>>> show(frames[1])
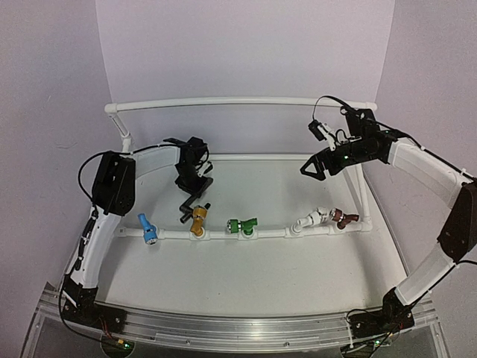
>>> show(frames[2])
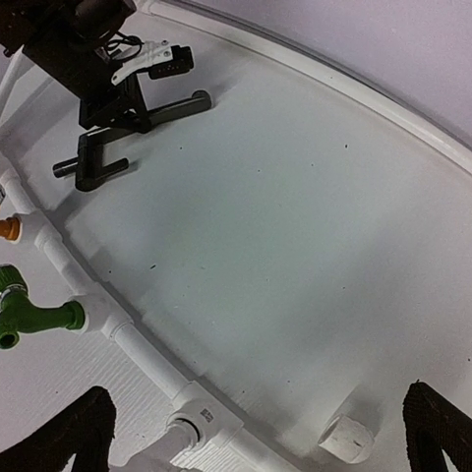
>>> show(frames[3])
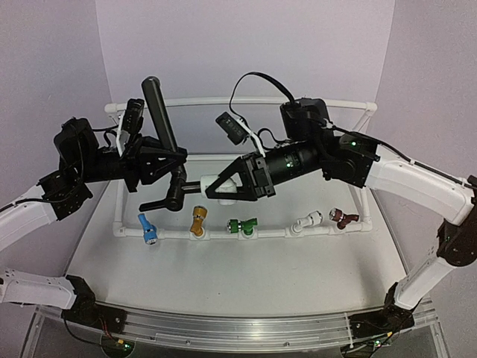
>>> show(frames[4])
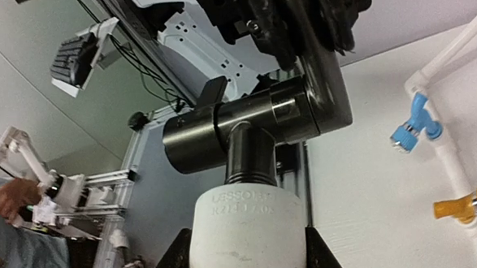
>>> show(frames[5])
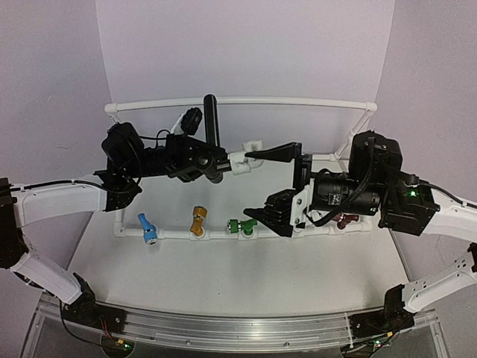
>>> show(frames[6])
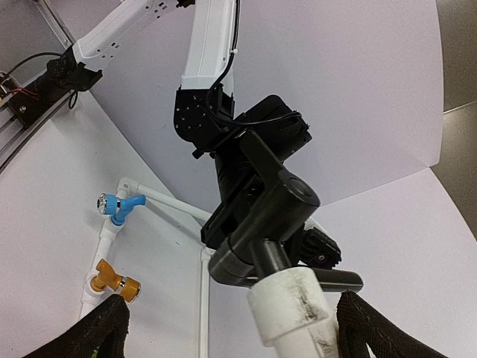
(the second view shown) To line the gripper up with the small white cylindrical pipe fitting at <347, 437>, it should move 3 in to the right and 6 in down.
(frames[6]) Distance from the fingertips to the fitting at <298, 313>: 1 in.
